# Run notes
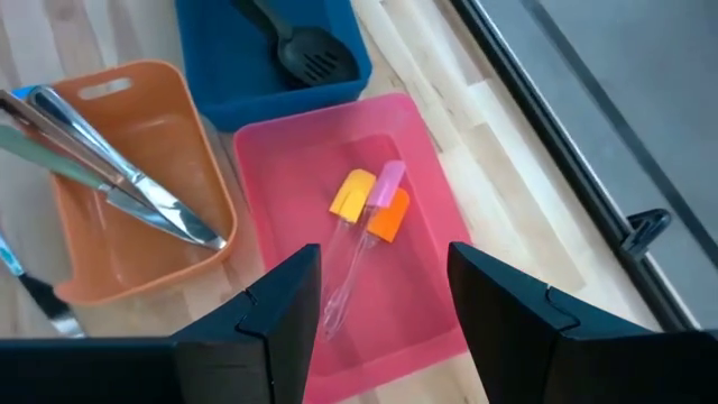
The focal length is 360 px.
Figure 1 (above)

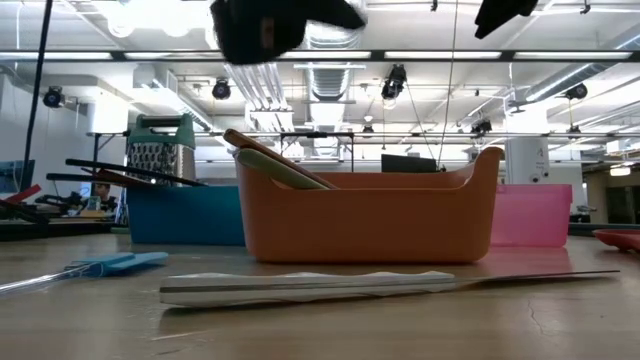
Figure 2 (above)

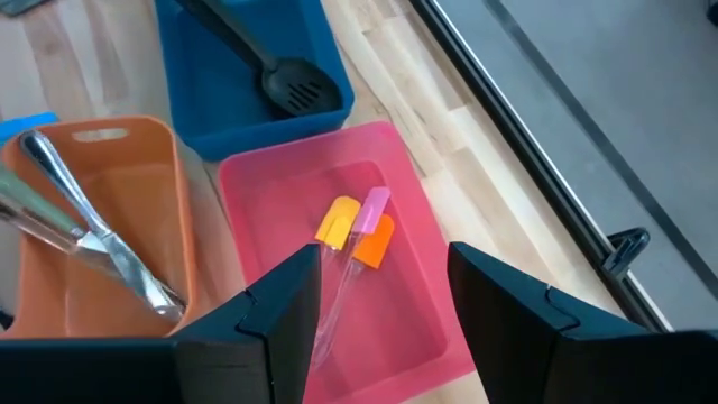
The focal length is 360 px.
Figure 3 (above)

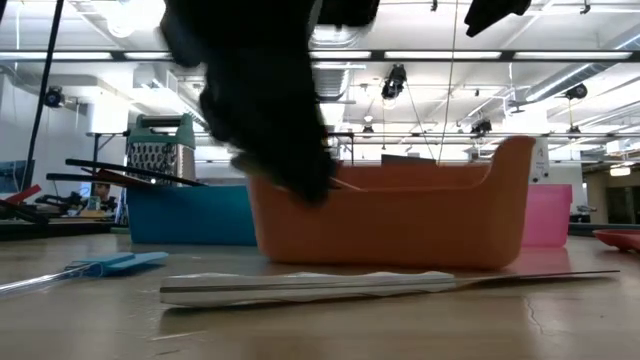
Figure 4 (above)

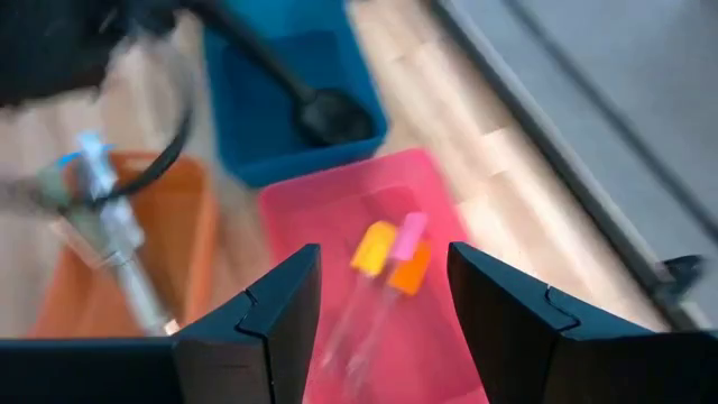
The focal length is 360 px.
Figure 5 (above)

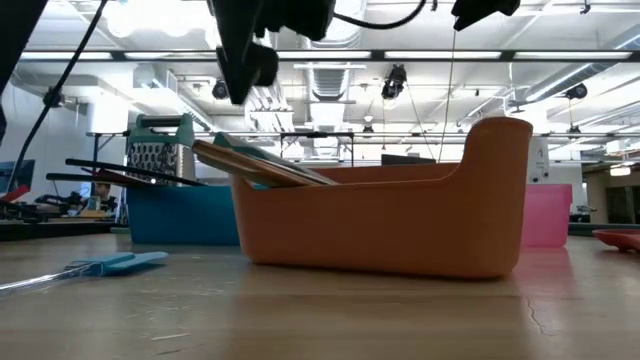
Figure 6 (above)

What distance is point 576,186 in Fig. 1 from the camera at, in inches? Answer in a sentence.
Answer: The depth of point 576,186 in Fig. 1 is 17.2 inches.
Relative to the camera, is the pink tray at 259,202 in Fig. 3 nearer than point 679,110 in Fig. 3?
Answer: yes
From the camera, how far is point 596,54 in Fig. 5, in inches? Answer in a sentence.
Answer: The depth of point 596,54 in Fig. 5 is 69.1 inches.
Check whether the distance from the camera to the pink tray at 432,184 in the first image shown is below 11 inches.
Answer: no
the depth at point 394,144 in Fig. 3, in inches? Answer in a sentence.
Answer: As far as I can tell, point 394,144 in Fig. 3 is 15.2 inches from the camera.
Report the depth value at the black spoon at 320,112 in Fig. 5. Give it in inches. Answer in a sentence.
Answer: The camera sees the black spoon at 320,112 in Fig. 5 at a depth of 17.3 inches.
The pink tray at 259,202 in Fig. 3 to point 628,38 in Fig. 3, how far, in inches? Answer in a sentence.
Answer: The Euclidean distance from the pink tray at 259,202 in Fig. 3 to point 628,38 in Fig. 3 measures 90.0 inches.
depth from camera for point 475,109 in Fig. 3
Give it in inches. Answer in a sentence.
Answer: Along the camera's viewing axis, point 475,109 in Fig. 3 is 19.4 inches out.
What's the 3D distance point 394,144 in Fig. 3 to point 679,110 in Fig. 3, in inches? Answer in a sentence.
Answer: Point 394,144 in Fig. 3 and point 679,110 in Fig. 3 sit about 81.4 inches from each other.
